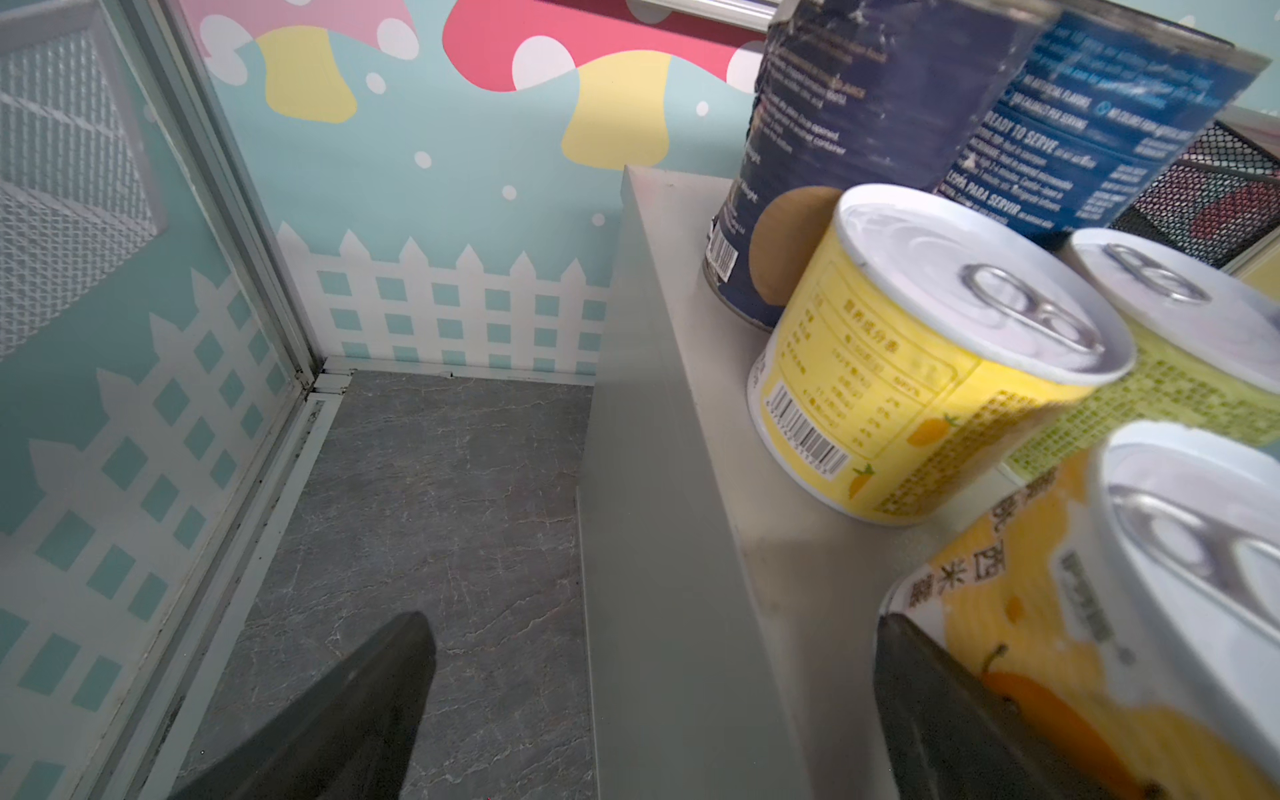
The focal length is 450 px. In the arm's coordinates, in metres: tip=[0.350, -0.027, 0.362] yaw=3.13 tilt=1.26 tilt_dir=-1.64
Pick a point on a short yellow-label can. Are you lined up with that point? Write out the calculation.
Short yellow-label can: at (940, 340)
Where the gripper would land if it went straight down: below the image
Offset right in the image ≈ 0.053 m
Offset up in the image ≈ 0.042 m
Image right, in the arm's axes = (cos(yaw), sin(yaw)) = (cos(3.13), sin(3.13)) = (-1.000, 0.012)
Image up, in the arm's axes = (-sin(yaw), cos(yaw)) = (-0.012, -1.000)
Move = offset right × image right + offset up × image up = 0.053 × (-1.000, 0.012) + 0.042 × (-0.012, -1.000) = (-0.054, -0.041) m
Target = tip + move = (0.350, -0.027) + (-0.054, -0.041) = (0.296, -0.068) m
Distance to move = √((-0.054)² + (-0.041)²) = 0.068 m
Lined up (within 0.02 m)? 0.068 ≥ 0.02, so no
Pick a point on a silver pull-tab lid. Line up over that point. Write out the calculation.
Silver pull-tab lid: at (1042, 315)
Where the gripper would land if it went straight down: below the image
Offset right in the image ≈ 0.088 m
Offset up in the image ≈ 0.058 m
Image right, in the arm's axes = (cos(yaw), sin(yaw)) = (cos(3.13), sin(3.13)) = (-1.000, 0.012)
Image up, in the arm's axes = (-sin(yaw), cos(yaw)) = (-0.012, -1.000)
Move = offset right × image right + offset up × image up = 0.088 × (-1.000, 0.012) + 0.058 × (-0.012, -1.000) = (-0.089, -0.057) m
Target = tip + move = (0.350, -0.027) + (-0.089, -0.057) = (0.261, -0.084) m
Distance to move = √((-0.089)² + (-0.057)²) = 0.106 m
Lined up already (within 0.02 m)? 0.106 ≥ 0.02, so no
